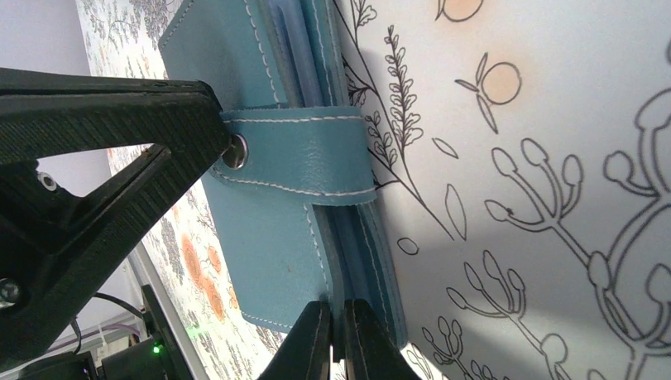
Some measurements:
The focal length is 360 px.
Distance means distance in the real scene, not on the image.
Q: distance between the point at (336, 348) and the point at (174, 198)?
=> 5.7 centimetres
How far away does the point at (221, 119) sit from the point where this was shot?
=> 8.9 centimetres
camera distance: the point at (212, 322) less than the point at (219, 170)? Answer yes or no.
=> no
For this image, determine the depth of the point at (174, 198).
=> 9.4 centimetres
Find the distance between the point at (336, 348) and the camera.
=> 8.7 centimetres
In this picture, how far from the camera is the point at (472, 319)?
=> 7.5 centimetres
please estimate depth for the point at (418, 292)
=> 8.6 centimetres
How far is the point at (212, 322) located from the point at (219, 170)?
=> 18.7 centimetres
